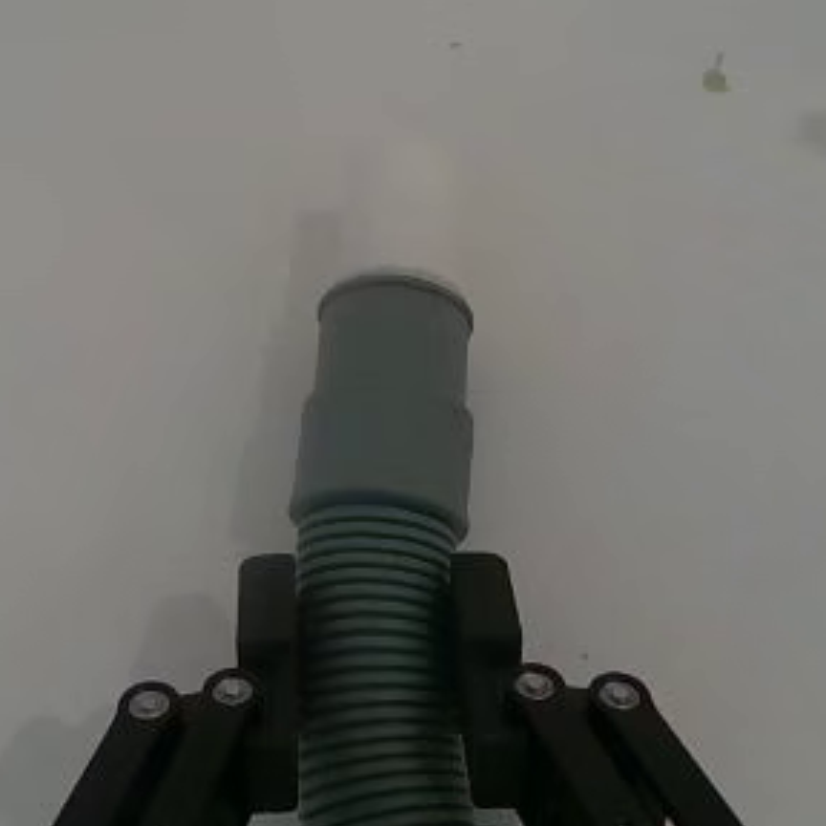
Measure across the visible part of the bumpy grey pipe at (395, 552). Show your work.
True size ≈ 2.1 cm
Endpoints: (299, 552), (451, 552)
Size in pixels = 451 - 299 = 152 px
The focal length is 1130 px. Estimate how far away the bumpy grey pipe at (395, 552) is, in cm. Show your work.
Depth = focal length * true size / size in pixels = 1130 * 2.1 / 152 = 15.6 cm
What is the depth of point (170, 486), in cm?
19.8
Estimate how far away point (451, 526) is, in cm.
16.2
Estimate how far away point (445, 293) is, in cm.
17.8
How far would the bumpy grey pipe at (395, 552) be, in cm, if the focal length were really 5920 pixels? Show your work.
Depth = focal length * true size / size in pixels = 5920 * 2.1 / 152 = 81.8 cm
